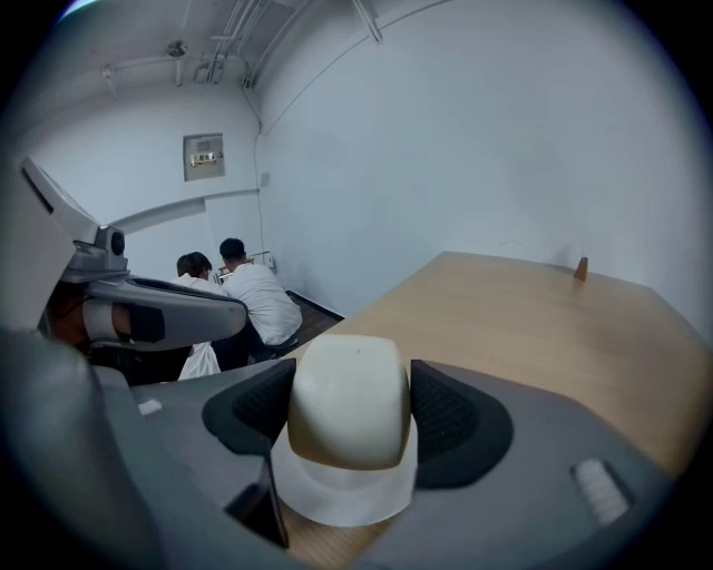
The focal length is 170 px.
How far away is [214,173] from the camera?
1.22 metres

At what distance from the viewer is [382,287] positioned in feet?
3.29

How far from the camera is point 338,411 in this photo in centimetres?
6.2

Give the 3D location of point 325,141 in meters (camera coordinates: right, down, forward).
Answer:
(-0.189, -0.896, 0.883)

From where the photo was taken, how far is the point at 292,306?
3.540ft

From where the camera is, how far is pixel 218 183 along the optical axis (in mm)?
1283

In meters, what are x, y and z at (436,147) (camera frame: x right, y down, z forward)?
(0.323, -0.543, 0.533)

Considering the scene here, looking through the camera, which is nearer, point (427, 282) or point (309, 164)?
point (427, 282)

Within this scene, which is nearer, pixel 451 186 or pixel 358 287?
pixel 451 186

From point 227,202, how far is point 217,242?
434 millimetres

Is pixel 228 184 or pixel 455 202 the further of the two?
pixel 228 184

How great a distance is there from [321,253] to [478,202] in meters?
1.08

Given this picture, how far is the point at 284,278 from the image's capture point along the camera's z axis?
1999 mm

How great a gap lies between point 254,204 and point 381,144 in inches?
61.67

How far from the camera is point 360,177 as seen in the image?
829mm

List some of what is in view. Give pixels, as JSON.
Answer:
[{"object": "white plate", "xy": [333, 494]}]

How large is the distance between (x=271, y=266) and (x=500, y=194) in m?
2.06

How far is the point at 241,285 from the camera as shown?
91.3cm
